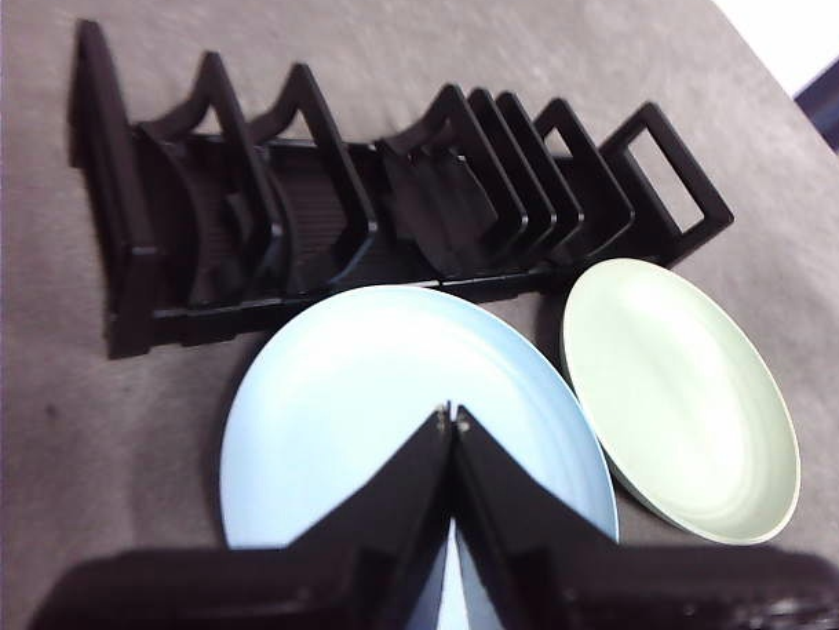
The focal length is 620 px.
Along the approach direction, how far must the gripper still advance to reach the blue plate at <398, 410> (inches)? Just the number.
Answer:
7
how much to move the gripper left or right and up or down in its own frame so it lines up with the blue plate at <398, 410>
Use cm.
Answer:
3 left and 10 down
